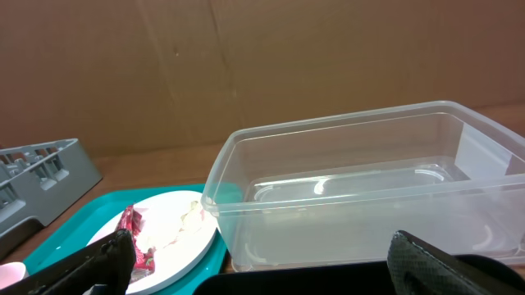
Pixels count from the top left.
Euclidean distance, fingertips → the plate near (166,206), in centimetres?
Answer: 37.5 cm
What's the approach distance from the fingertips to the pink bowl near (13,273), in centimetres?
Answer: 14.6 cm
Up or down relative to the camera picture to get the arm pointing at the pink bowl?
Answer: down
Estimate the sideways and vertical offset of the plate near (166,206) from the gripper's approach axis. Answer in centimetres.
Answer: 15.4 cm to the left / 19.7 cm down
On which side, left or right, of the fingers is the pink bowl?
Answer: left
